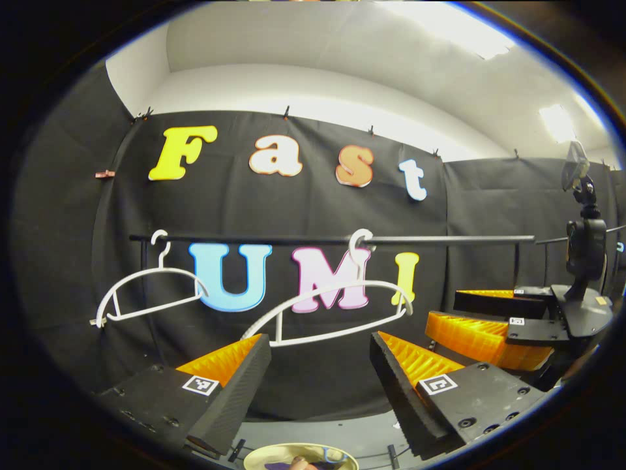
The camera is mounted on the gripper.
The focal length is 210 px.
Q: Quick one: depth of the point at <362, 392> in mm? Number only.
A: 684
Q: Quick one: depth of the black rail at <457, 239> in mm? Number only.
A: 285
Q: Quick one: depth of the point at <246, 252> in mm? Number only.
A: 734
